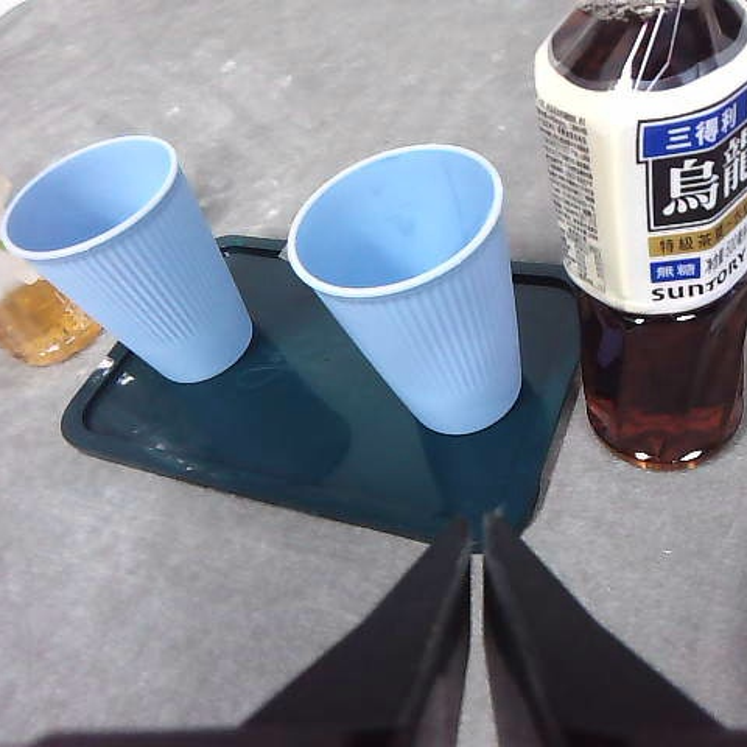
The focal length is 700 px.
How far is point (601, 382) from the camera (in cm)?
26.9
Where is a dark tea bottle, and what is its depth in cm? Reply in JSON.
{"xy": [655, 86], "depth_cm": 16.7}
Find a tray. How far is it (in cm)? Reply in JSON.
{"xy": [299, 428], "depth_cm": 34.2}
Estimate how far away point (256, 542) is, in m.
0.31
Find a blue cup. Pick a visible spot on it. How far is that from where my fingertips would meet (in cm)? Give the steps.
Where the fingertips would meet: pixel (478, 539), depth ≈ 12.3 cm
Blue cup: pixel (165, 299), depth ≈ 32.6 cm
Forward = object depth - fingertip depth = 32.6 - 12.3 = 20.3 cm
Right of the fingertips ≈ -14.3 cm
Down from the fingertips ≈ -6.3 cm
Total distance = √(forward² + right² + down²) = √(20.3² + (-14.3)² + (-6.3)²) = 25.6 cm
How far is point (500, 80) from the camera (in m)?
0.50
